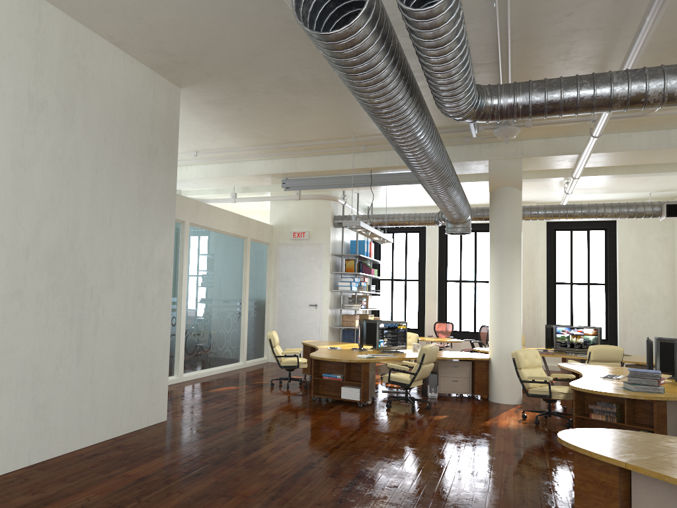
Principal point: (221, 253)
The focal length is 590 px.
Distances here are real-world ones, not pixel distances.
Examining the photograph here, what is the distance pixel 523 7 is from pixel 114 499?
569 cm

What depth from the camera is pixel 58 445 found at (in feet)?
19.2

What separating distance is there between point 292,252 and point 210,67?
328 inches

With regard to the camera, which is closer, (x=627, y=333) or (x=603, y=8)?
(x=603, y=8)

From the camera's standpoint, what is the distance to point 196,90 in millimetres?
8023

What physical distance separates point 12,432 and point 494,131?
26.0 feet

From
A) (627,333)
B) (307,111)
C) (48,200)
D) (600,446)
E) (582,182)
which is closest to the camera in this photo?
(600,446)

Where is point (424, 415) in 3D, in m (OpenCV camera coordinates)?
(2.98, 2.38, 8.62)

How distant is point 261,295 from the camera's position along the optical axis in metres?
14.7

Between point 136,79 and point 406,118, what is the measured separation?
327 cm

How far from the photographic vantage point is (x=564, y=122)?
8.70m

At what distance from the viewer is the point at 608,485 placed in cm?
381

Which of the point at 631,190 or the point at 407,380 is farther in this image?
the point at 631,190

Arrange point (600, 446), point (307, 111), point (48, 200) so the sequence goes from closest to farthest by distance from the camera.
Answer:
point (600, 446), point (48, 200), point (307, 111)

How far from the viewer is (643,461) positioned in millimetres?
3590

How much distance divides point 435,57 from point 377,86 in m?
0.56

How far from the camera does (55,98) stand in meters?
5.80

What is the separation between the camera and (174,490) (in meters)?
4.95

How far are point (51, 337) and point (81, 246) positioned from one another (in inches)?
39.4

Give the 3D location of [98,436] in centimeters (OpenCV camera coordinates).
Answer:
(-135, 199, 640)

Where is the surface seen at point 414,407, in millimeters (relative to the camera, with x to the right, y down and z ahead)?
(2912, 2311, 8853)

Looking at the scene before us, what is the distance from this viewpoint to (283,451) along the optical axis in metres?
6.34
